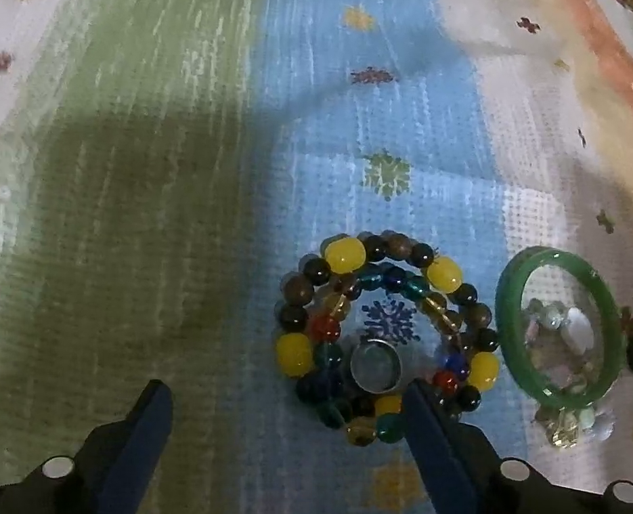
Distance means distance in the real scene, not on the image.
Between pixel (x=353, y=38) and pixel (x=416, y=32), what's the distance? 4.6 cm
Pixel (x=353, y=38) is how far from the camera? 19.8 cm
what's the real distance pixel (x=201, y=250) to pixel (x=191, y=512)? 8.6 cm
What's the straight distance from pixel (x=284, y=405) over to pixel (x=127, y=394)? 5.0 cm
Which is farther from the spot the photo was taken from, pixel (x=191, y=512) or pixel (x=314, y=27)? pixel (x=314, y=27)
